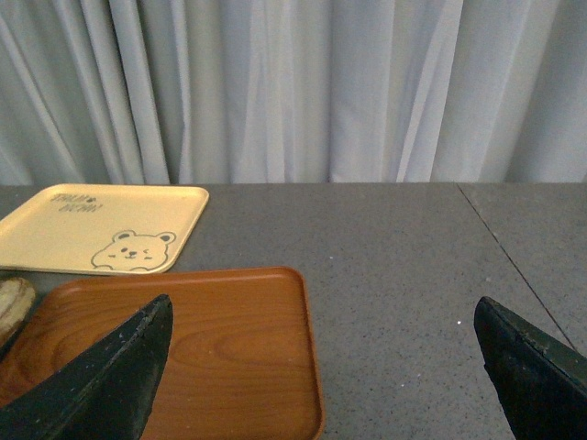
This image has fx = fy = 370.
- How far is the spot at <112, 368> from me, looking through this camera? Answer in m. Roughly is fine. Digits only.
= 0.07
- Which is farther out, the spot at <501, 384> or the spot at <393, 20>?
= spot at <393, 20>
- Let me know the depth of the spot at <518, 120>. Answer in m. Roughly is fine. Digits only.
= 0.63
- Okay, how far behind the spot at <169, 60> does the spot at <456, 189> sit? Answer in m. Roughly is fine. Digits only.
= 0.09
